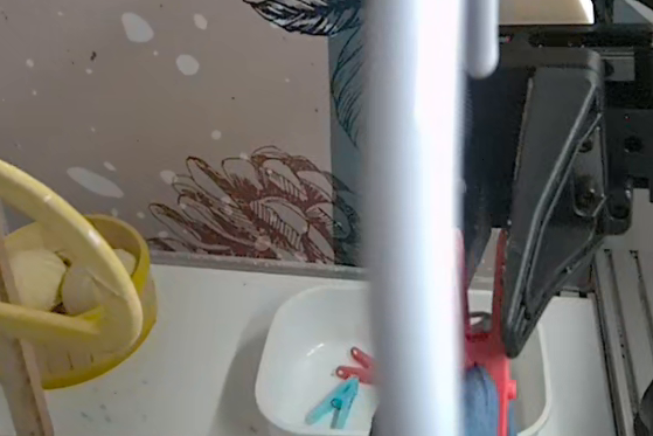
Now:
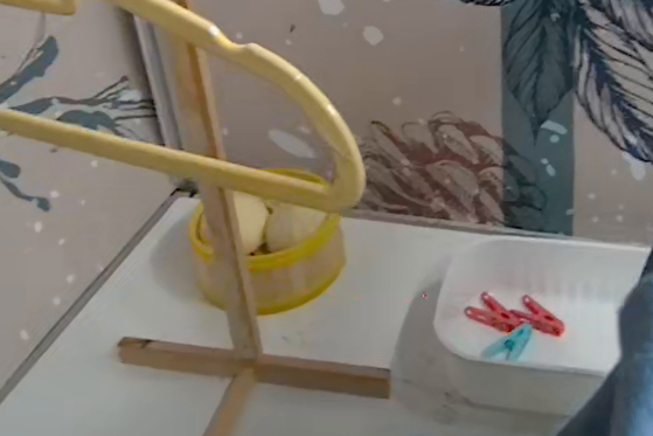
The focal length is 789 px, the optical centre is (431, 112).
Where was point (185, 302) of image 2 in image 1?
out of view
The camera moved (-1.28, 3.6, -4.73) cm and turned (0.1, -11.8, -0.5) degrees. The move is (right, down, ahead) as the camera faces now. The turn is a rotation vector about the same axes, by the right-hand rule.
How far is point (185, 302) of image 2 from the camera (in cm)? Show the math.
Same point in image 1: out of view, so can't triangulate
Depth by eye ~ 84.2 cm
